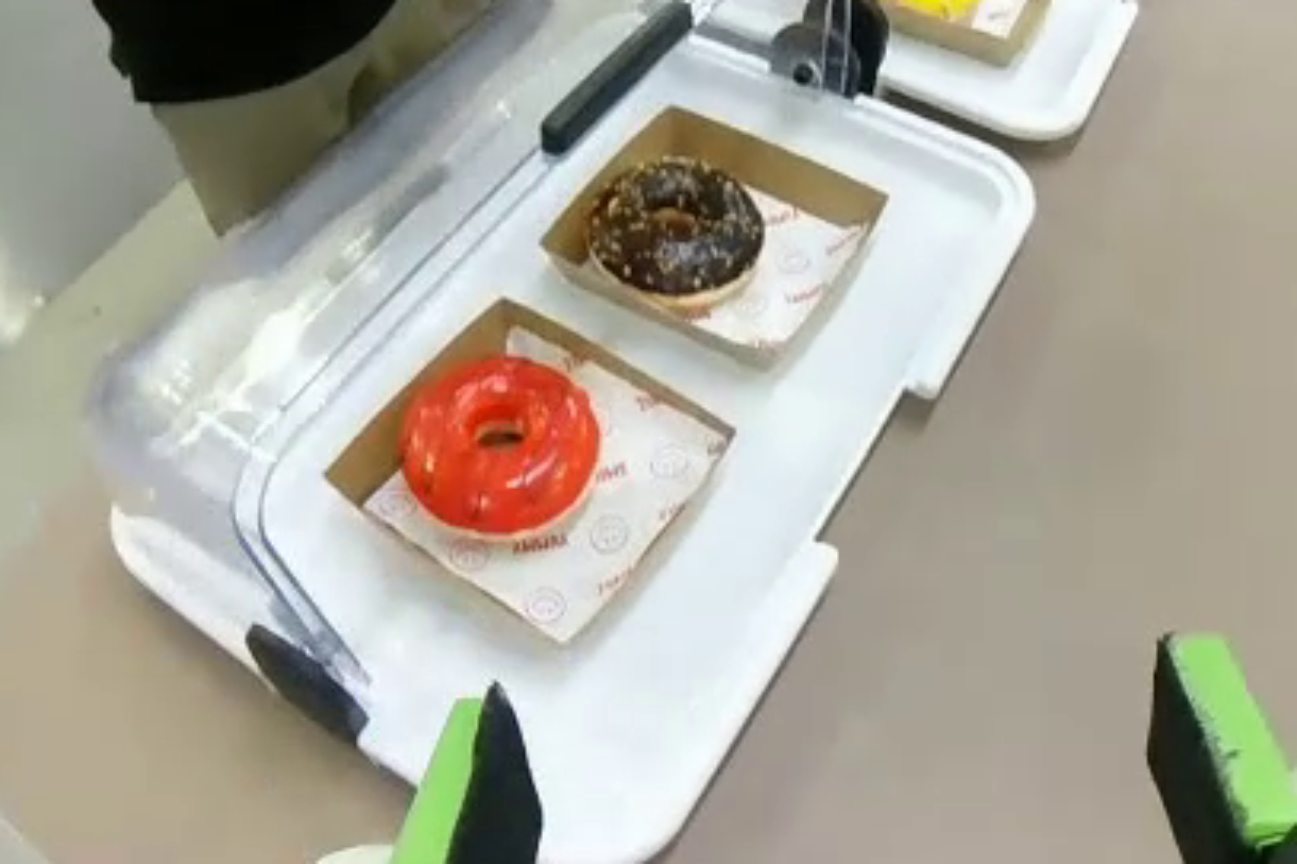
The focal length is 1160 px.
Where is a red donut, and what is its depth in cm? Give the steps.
Position in the image: (505, 447)
Endpoints: (396, 446), (600, 446)
Size in the image = 600 - 396 = 204 px
Physical size: about 9.2 cm
Depth = focal length * physical size / size in the image = 1160 * 9.2 / 204 = 52.3 cm
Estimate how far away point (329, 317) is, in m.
0.36
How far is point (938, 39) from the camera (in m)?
0.72
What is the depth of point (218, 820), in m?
0.43
